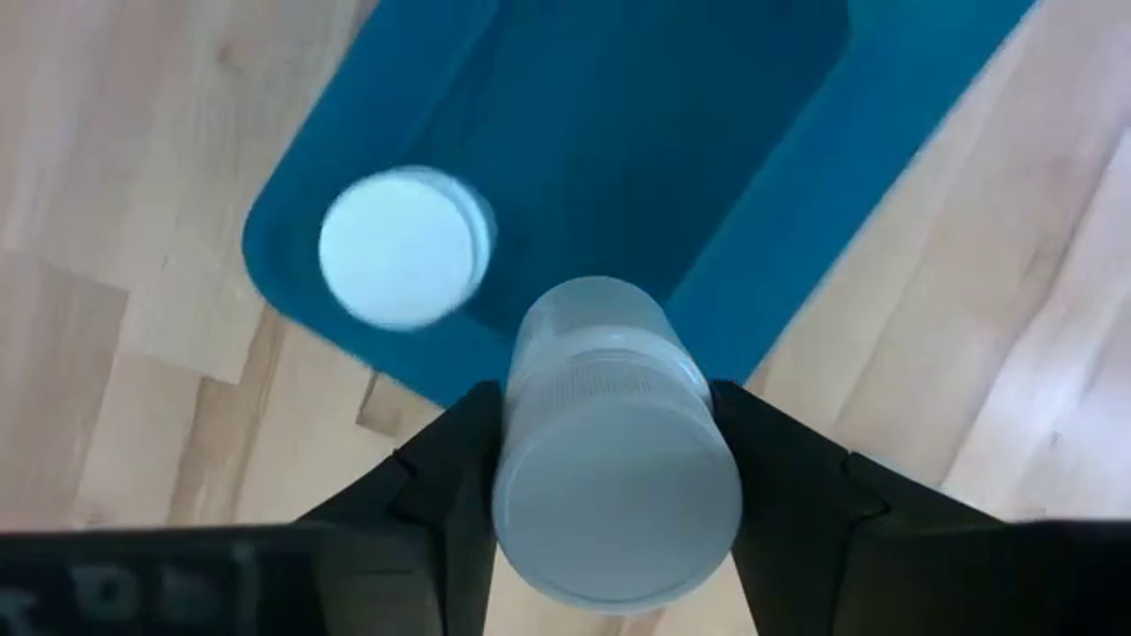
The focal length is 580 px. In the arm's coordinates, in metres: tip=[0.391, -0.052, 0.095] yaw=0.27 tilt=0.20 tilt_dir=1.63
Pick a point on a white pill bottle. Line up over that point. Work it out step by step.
White pill bottle: pixel (608, 461)
Spot straight below the gripper: (615, 413)
Error right in the picture ≈ -0.005 m
Error up in the picture ≈ 0.004 m
Picture right, in the arm's axes = (cos(yaw), sin(yaw)) = (cos(0.27), sin(0.27)) = (0.964, 0.267)
Picture up, in the arm's axes = (-sin(yaw), cos(yaw)) = (-0.267, 0.964)
Move = error right * picture right + error up * picture up = -0.005 * (0.964, 0.267) + 0.004 * (-0.267, 0.964) = (-0.006, 0.003) m
New position = tip + move = (0.391, -0.052) + (-0.006, 0.003) = (0.385, -0.049) m
Distance to move = sqrt((-0.006)^2 + 0.003^2) = 0.007 m
Lined up already (within 0.02 m)? 0.007 < 0.02, so yes
